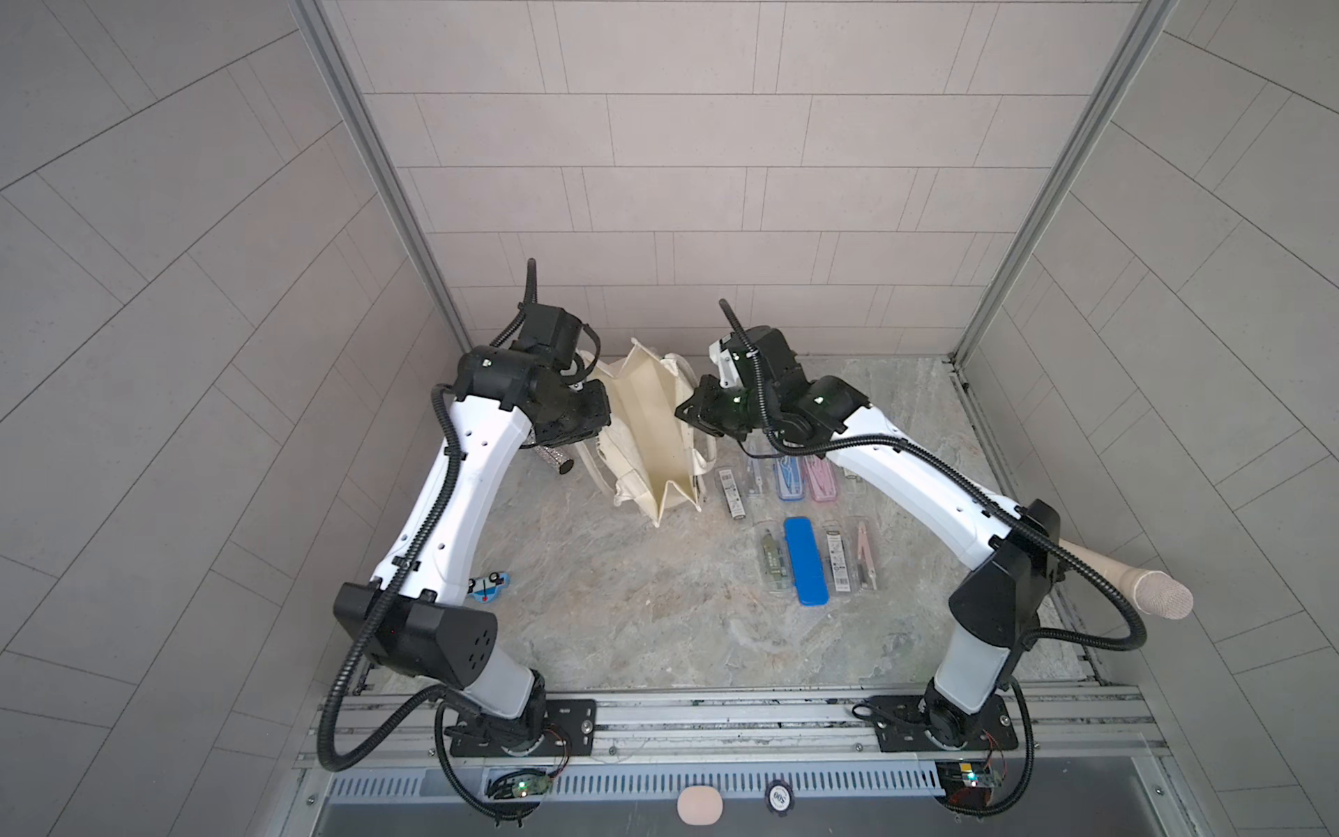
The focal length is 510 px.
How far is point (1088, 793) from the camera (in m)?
0.69
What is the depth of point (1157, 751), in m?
0.71
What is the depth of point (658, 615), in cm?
83.8
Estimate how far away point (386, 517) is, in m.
0.90
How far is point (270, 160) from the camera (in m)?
0.70
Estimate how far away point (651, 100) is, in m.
0.82
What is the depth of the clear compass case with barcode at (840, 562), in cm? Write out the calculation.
Actual size ~ 11.0 cm
Edges: (840, 529), (840, 594)
Size in the image = 594 - 529 = 65 px
Distance = focal length * actual size / size in the image = 510 * 11.0 / 65 = 86.3 cm
